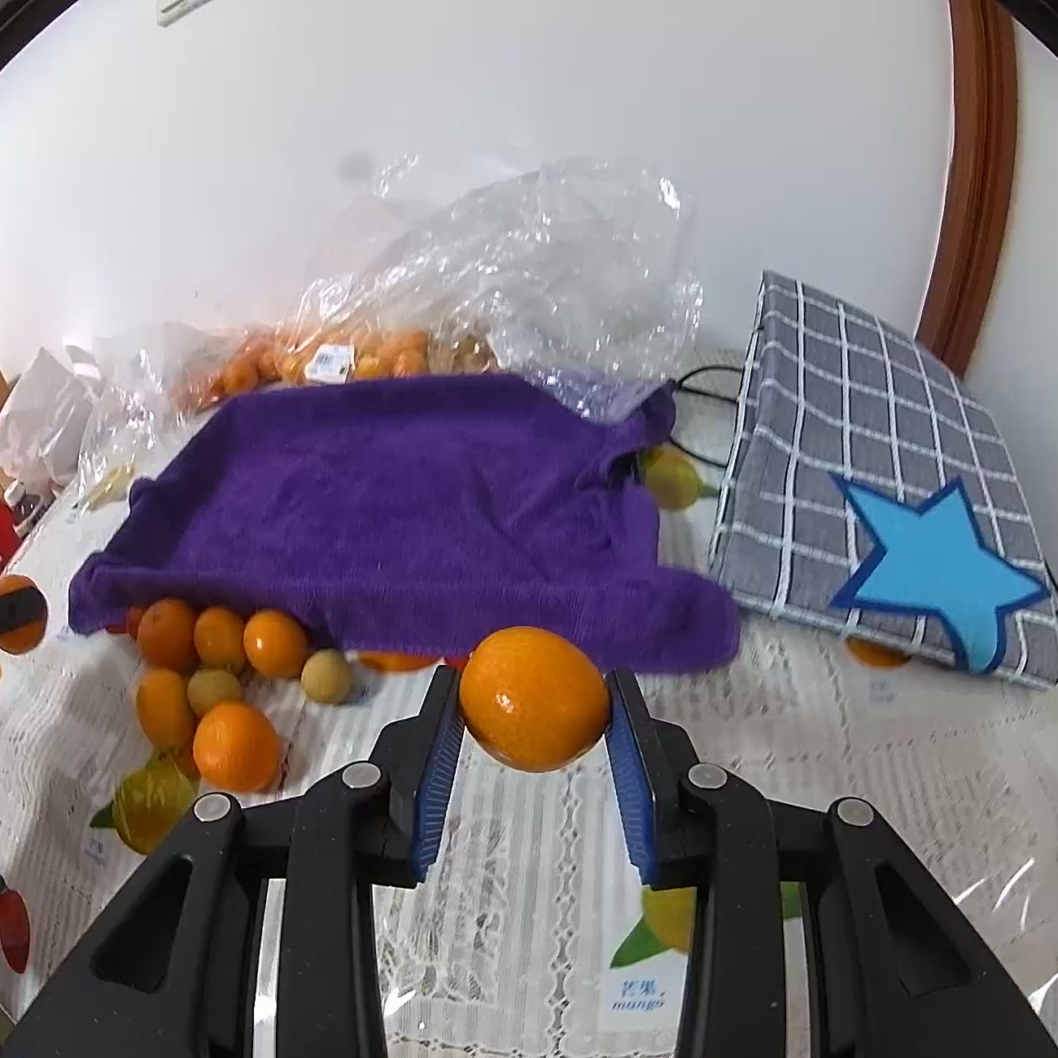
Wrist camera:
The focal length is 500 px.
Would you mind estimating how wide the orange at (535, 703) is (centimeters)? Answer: It's about 3.3 cm across.
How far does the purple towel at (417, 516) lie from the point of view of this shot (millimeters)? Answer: Approximately 287 mm.
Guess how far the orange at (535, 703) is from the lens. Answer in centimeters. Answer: Maybe 10.1 cm.
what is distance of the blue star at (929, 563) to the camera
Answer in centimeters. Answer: About 21.8 cm from the camera.
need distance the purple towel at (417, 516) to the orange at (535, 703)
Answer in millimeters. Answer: Looks like 205 mm.
